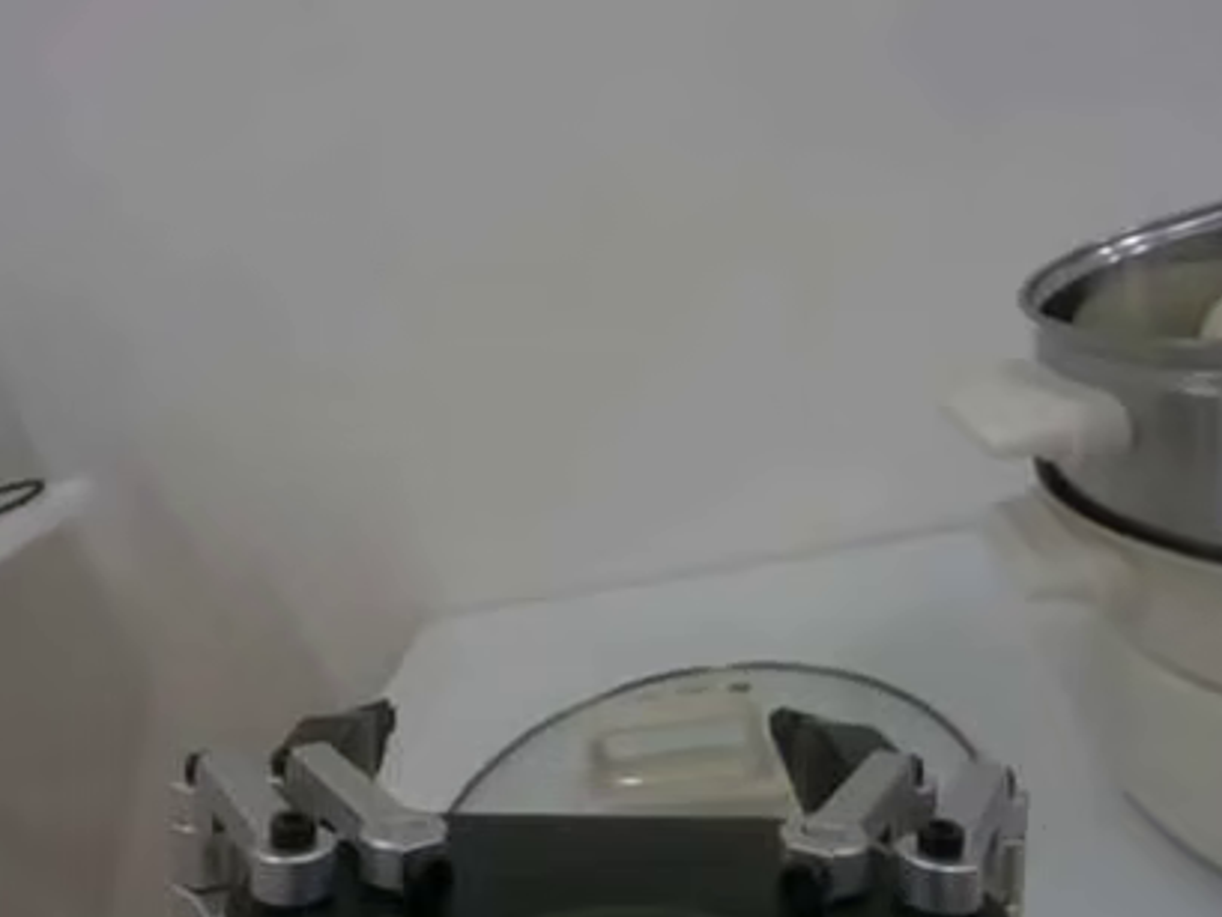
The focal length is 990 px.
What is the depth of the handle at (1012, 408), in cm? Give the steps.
True span ≈ 6.9 cm
Opposite edges: (949, 402), (1127, 420)
Span in the image = √((1127 - 949)² + (420 - 402)²) = 179 px
Distance from the camera = focal length · true span / span in the image = 990 · 6.9 / 179 = 38.2 cm
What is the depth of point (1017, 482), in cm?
69.6
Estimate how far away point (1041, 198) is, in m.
0.628
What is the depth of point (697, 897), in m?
0.144
